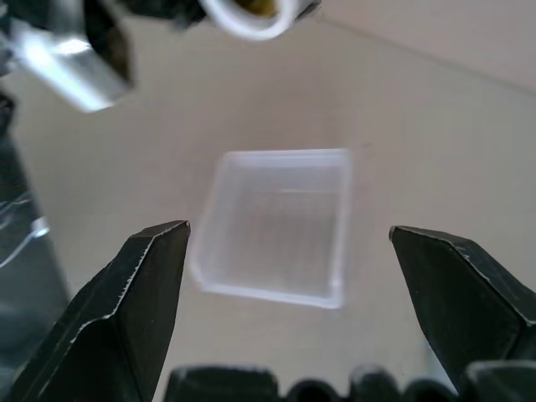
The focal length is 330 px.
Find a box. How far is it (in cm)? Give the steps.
Position in the image: (276, 227)
Edges: (201, 217), (347, 229)
Size in the image = √((347 − 201)² + (229 − 217)²) = 146 px
Physical size ≈ 13.4 cm
Depth = focal length × physical size / size in the image = 330 × 13.4 / 146 = 30.3 cm
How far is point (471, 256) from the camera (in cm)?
7.1
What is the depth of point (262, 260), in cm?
27.5
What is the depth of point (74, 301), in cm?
6.2
